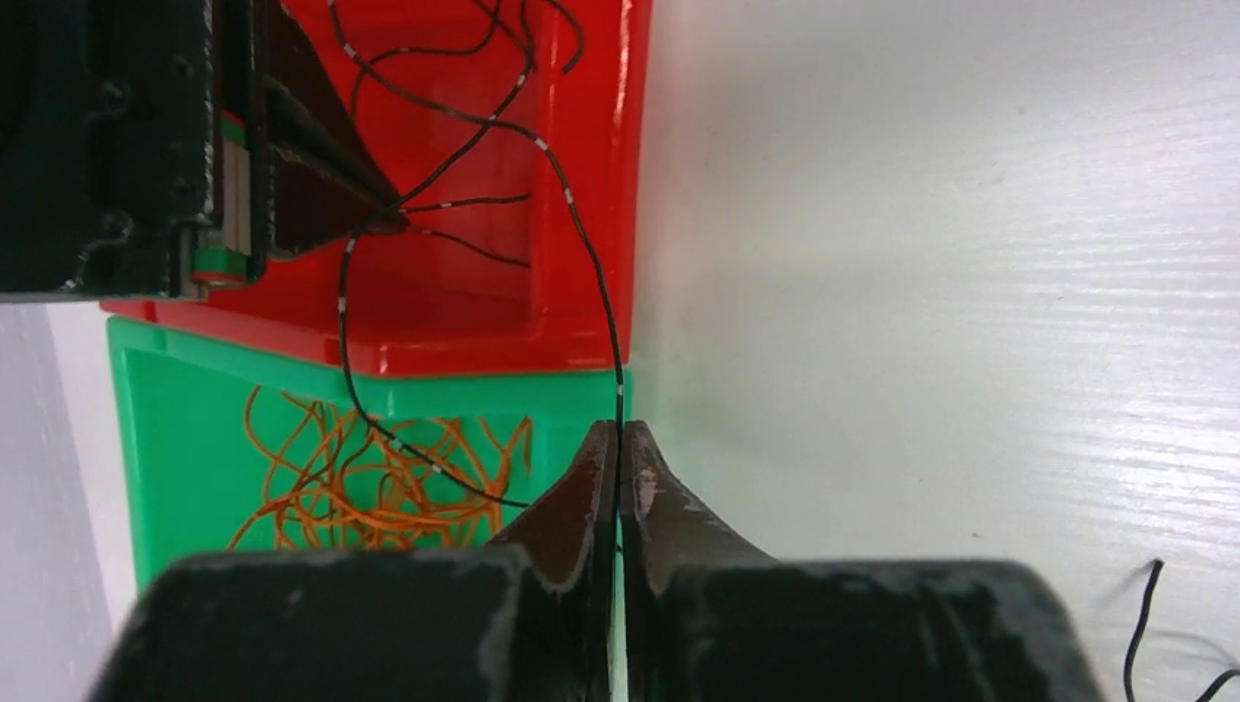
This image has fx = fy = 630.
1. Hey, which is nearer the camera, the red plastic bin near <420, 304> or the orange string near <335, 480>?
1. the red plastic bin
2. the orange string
1.
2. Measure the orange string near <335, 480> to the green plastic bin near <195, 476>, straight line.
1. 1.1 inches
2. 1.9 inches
2.
